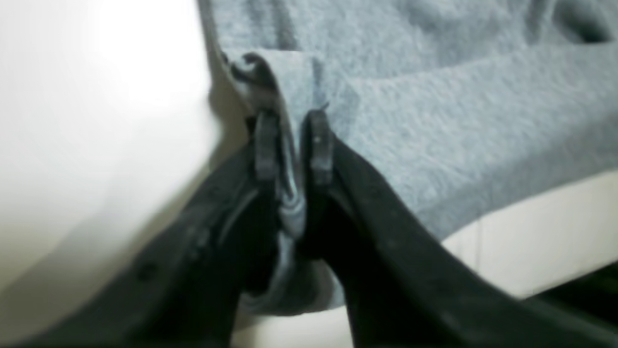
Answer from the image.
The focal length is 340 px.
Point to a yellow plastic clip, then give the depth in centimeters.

Not in view.

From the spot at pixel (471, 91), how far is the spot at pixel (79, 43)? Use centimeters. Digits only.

17.6

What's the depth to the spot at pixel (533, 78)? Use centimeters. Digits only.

19.8

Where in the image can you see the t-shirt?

(454, 88)

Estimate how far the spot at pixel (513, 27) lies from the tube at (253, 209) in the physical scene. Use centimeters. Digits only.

Not in frame.

